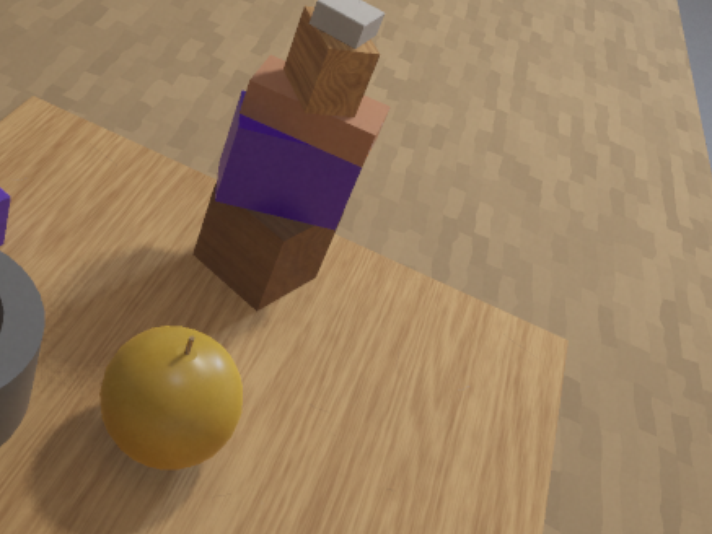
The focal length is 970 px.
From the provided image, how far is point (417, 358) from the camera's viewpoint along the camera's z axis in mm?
580

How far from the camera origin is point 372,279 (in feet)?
2.04

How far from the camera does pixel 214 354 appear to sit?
442 millimetres

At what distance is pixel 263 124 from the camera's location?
0.51m

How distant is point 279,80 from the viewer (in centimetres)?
50.9

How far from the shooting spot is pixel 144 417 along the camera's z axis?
1.380 ft

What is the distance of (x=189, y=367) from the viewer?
0.43 meters

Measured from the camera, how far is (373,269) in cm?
62.8

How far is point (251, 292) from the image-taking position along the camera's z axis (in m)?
0.56
